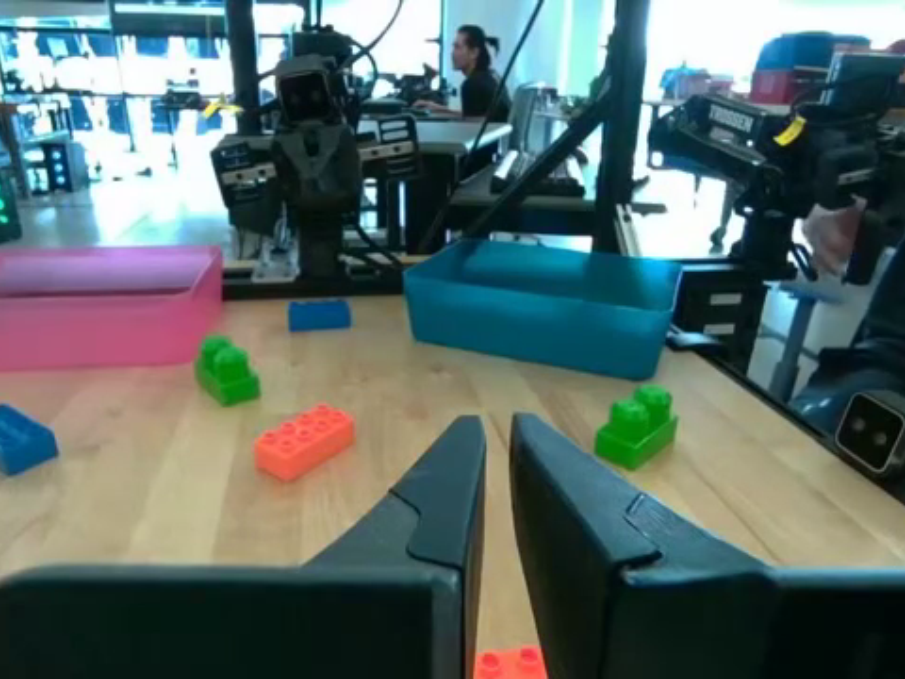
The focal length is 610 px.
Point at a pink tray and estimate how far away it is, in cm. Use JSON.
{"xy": [19, 310], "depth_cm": 50.8}
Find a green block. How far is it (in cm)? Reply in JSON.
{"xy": [640, 430], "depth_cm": 41.1}
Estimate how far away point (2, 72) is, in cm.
403.5
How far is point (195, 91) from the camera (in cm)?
452.6
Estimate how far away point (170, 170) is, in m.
4.95
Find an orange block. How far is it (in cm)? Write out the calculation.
Position in the image: (295, 446)
Edge pixels: (257, 466), (351, 419)
Apparent size = √((351 - 257)² + (466 - 419)²) = 105 px
Actual size ≈ 7.0 cm
Depth = focal length · actual size / apparent size = 610 · 7.0 / 105 = 40.7 cm
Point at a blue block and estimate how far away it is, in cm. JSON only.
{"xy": [6, 436], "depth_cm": 39.7}
